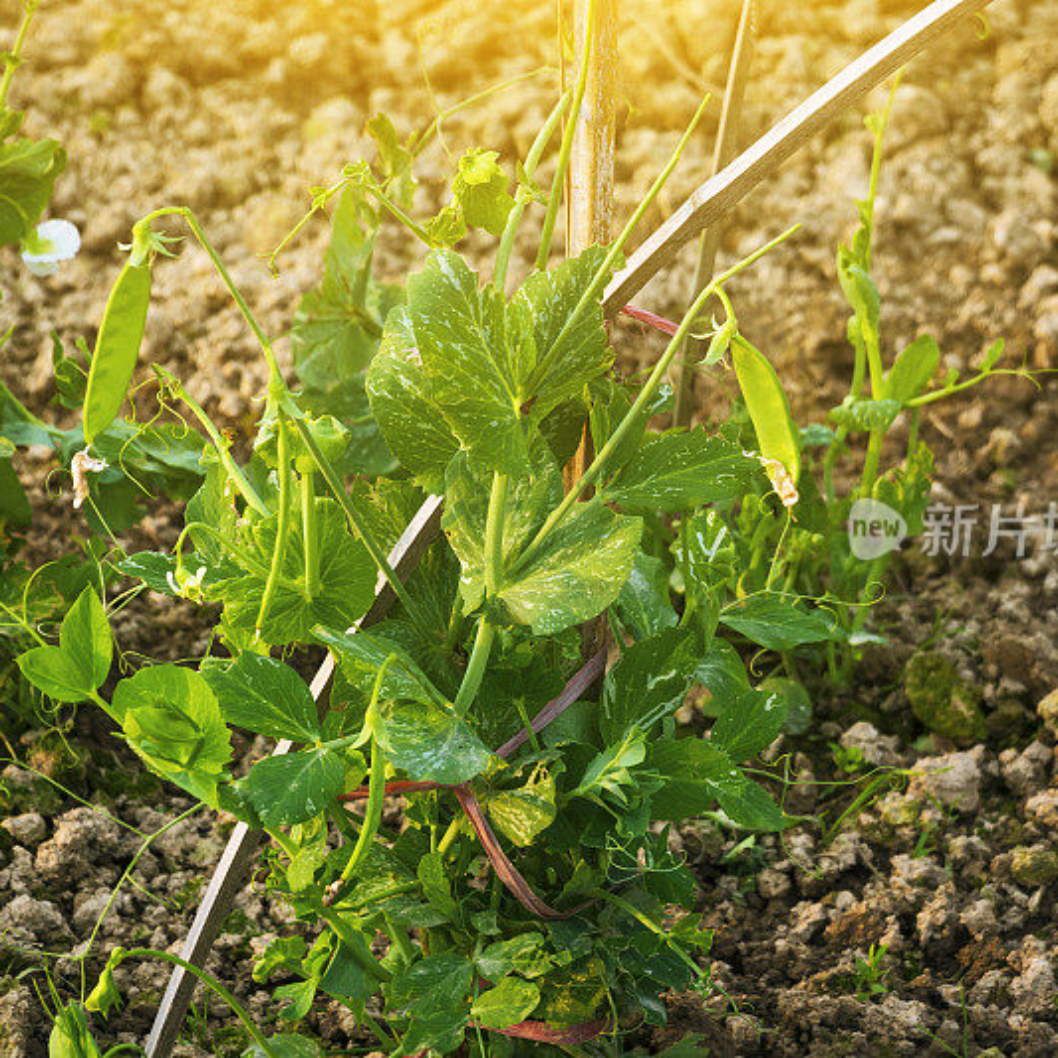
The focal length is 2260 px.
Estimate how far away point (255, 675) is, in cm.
86.0
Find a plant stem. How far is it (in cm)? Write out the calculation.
Position in the image: (288, 405)
Edges: (177, 207), (407, 608)
Size in pixels = sqrt((407 - 177)**2 + (608 - 207)**2) = 462 px
Real size ~ 17.0 cm
Distance from the camera = focal length * real size / size in pixels = 2260 * 17.0 / 462 = 83.2 cm
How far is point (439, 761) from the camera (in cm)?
83.4
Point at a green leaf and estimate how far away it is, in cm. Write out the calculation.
Position in the image: (469, 360)
Edges: (431, 251), (511, 473)
Size in pixels = sqrt((511 - 431)**2 + (473 - 251)**2) = 236 px
Real size ~ 8.8 cm
Distance from the camera = focal length * real size / size in pixels = 2260 * 8.8 / 236 = 84.3 cm
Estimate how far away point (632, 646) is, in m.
0.914
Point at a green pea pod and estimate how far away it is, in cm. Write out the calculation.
Position in the image: (116, 348)
Edges: (90, 443), (139, 264)
Size in pixels = sqrt((139 - 90)**2 + (443 - 264)**2) = 186 px
Real size ~ 6.8 cm
Distance from the camera = focal length * real size / size in pixels = 2260 * 6.8 / 186 = 82.6 cm
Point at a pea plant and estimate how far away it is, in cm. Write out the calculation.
Position in the image: (465, 632)
Edges: (378, 124), (513, 1037)
Size in pixels = sqrt((513 - 378)**2 + (1037 - 124)**2) = 923 px
Real size ~ 36.3 cm
Distance from the camera = focal length * real size / size in pixels = 2260 * 36.3 / 923 = 88.9 cm
